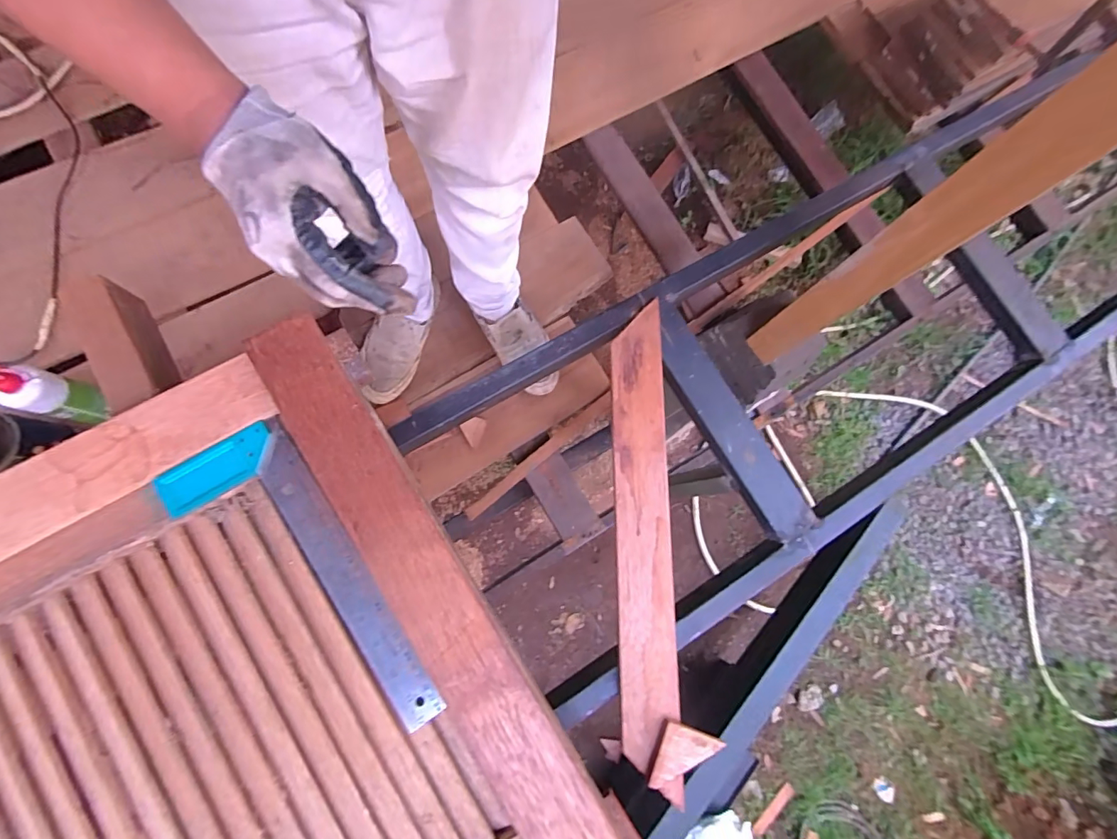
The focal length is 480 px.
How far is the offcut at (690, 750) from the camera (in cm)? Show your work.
Edges: (682, 724), (656, 789)
Physical size ≈ 7.5 cm
Apparent size = √((682 - 656)² + (789 - 724)²) = 70 px
Distance from the camera = focal length × physical size / apparent size = 480 × 7.5 / 70 = 51.4 cm
